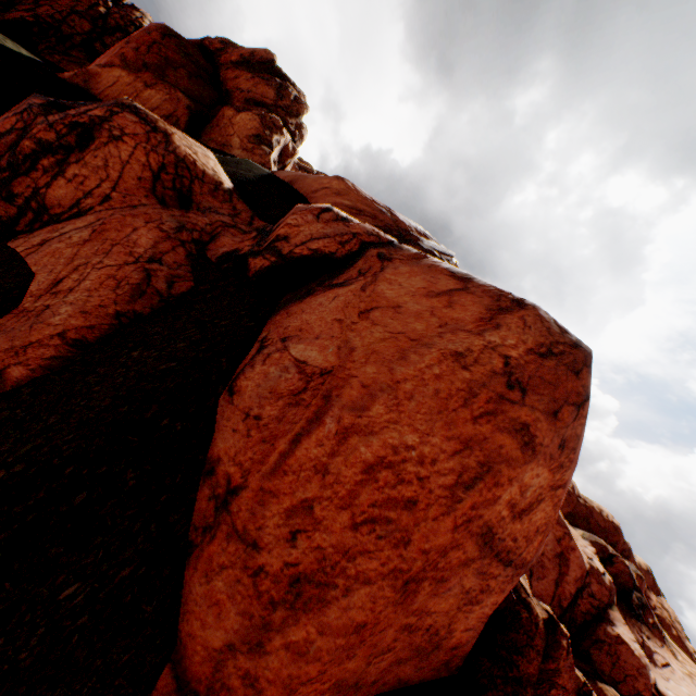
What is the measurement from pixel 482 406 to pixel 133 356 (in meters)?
4.06

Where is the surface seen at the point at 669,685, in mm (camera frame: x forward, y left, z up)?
(30062, -27761, -29170)

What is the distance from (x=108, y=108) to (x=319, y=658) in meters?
9.33

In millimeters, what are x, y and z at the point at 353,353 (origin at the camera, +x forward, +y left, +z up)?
(3691, -63, -63)

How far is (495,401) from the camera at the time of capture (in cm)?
323

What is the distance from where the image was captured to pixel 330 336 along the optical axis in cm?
411

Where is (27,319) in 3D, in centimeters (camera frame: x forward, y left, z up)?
(439, 404, 36)

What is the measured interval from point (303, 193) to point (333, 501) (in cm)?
899

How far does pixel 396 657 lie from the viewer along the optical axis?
3.23 m

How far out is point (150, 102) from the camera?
17.9 meters

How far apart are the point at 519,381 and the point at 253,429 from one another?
8.73ft

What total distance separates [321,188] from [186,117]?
556 inches

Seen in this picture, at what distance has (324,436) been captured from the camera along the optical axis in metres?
3.20

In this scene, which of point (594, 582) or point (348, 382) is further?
point (594, 582)

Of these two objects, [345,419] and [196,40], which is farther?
[196,40]

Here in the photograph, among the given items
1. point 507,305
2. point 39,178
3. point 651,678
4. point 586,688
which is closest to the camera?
point 507,305

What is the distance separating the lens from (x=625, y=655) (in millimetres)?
29188

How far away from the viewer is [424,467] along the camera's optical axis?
120 inches

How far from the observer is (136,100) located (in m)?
17.8

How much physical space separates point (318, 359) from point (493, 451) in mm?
1960

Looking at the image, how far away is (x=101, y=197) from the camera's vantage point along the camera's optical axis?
6059 mm

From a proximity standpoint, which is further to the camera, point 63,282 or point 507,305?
point 63,282

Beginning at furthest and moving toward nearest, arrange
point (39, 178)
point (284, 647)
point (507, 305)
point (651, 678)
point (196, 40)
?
point (651, 678), point (196, 40), point (39, 178), point (507, 305), point (284, 647)
